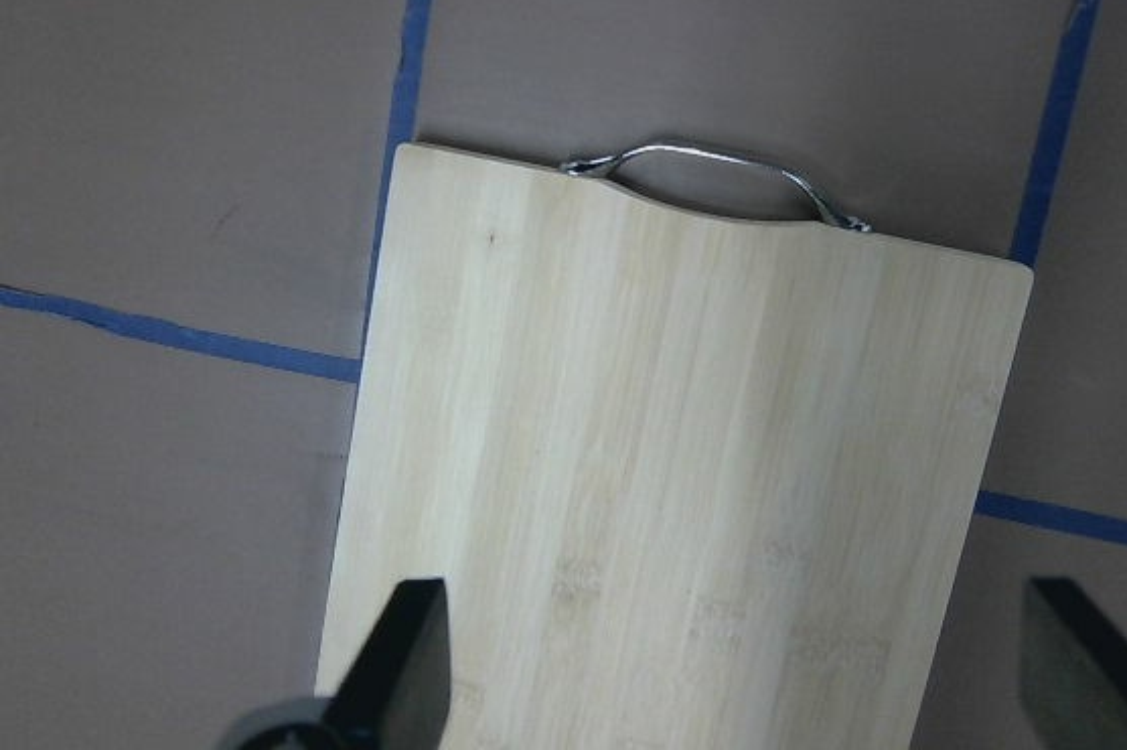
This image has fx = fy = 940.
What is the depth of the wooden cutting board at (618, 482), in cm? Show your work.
Physical span ~ 23.9 cm
Endpoints: (355, 430), (959, 550)
Span in the image = sqrt((959 - 355)**2 + (550 - 430)**2) = 616 px
Distance from the camera = focal length * physical span / span in the image = 940 * 23.9 / 616 = 36.5 cm
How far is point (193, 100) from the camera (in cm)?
37.9
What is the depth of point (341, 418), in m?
0.390
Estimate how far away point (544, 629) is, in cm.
37.7
